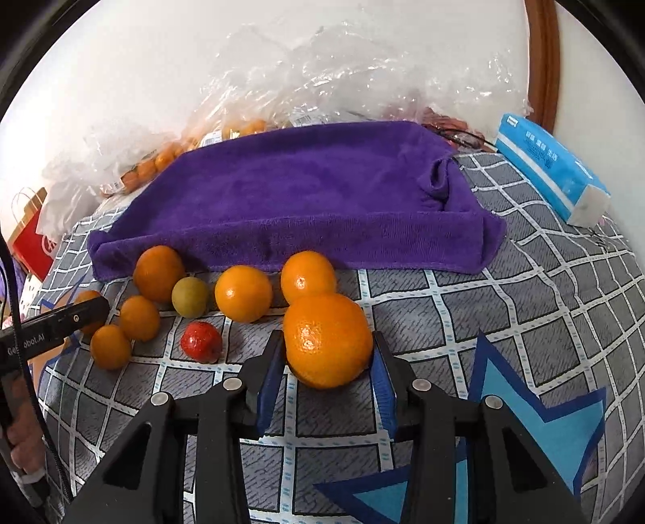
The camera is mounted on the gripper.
So how far away from us is point (207,173) in this picture in metres? No need to be exact. Tell me briefly.
Answer:
Roughly 0.28 m from the viewpoint.
Looking at this photo, what's the depth of point (494,387) in metres? No need to be exact. Tell me briefly.
Answer:
0.09 m or so.
Let me know whether point (496,105) is farther from the camera than 0.6 m. Write 1 for yes and 0 for no.
Answer:
0
Of point (451,90) and point (259,198), which is a longer way from the camera? Tell me briefly.
Answer:
The farther one is point (451,90).
please estimate depth for point (456,334)
Report lengths in metres. No need to be exact. Tell me briefly.
Answer:
Roughly 0.12 m.
Point (503,389) is how far from the camera in metres? No need to be exact. Tell me briefly.
Answer:
Maybe 0.09 m.
